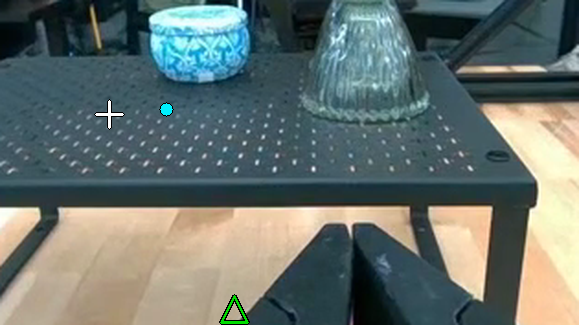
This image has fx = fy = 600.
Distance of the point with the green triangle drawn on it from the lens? It's roughly 395 mm from the lens.
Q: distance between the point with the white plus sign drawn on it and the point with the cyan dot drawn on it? That's roughly 31 mm.
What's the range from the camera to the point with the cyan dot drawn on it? Depth: 332 mm.
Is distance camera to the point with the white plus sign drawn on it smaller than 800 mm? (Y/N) Y
